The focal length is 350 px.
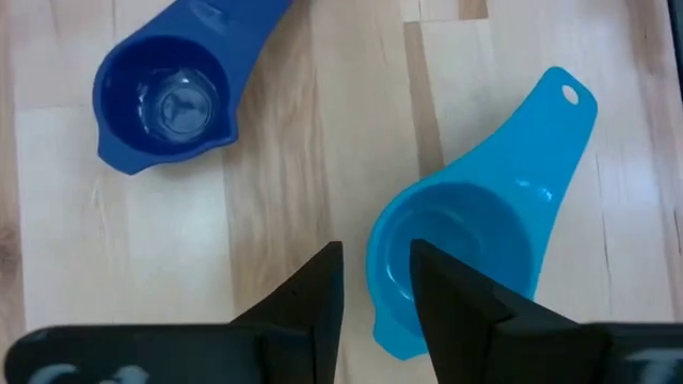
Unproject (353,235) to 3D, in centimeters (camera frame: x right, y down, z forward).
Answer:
(0.4, 1.8, 16.0)

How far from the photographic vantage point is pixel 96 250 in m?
0.150

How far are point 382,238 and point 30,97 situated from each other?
16.7cm

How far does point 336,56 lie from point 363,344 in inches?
5.32

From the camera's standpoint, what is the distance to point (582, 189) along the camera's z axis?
6.73 inches

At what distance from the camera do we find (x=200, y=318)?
0.152 m

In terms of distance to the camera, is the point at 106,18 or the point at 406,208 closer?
the point at 406,208

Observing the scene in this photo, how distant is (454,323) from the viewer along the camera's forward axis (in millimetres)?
73

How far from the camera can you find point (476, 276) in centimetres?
7.8

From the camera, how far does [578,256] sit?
0.553ft

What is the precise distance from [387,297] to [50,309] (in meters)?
0.144

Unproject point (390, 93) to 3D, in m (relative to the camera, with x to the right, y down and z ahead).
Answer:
(0.022, -0.049, 0.166)

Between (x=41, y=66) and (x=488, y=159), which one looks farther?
(x=41, y=66)

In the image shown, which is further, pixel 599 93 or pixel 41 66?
pixel 599 93

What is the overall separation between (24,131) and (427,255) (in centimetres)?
18.0

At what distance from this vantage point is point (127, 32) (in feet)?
0.517

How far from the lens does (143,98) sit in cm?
14.5
